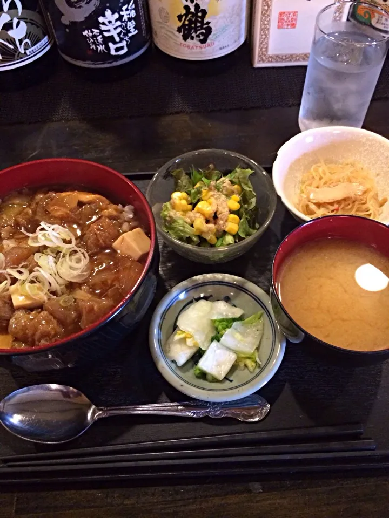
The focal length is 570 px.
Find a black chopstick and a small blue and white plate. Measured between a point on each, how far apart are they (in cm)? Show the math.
Black chopstick: at (211, 452), depth ≈ 36.0 cm
Small blue and white plate: at (235, 375), depth ≈ 38.4 cm
Gap across the image ≈ 4.7 cm
Depth gap = 38.4 − 36.0 = 2.4 cm
Distance = √(gap across the image² + depth gap²) = √(4.7² + 2.4²) = 5.3 cm
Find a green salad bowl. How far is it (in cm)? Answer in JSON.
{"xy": [226, 167], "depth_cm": 47.1}
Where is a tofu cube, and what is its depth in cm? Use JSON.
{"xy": [133, 243], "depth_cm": 38.6}
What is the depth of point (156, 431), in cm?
37.1
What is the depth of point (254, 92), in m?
0.57
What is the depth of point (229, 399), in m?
0.37
